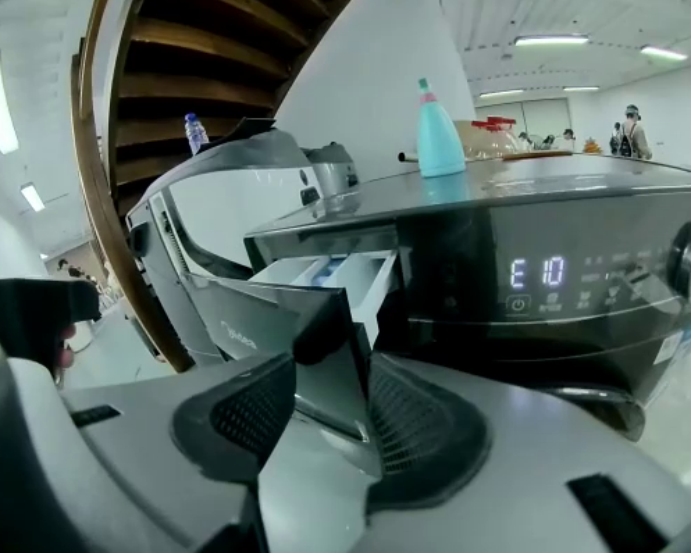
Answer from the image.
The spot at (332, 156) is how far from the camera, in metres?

1.088 metres

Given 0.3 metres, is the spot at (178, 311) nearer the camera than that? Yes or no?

no

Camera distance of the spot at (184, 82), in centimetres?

68.2 centimetres

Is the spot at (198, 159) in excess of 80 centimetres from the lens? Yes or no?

no

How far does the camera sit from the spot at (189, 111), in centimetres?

90.1 centimetres

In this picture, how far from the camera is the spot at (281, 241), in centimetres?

22.3 centimetres

